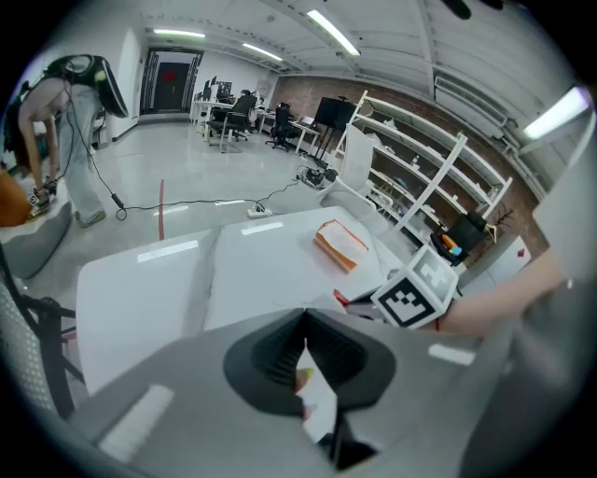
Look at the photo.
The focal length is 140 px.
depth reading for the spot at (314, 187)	202 cm
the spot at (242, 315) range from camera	23 cm
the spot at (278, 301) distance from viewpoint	27 cm
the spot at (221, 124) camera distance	156 cm
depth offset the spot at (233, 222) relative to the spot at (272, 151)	-186 cm
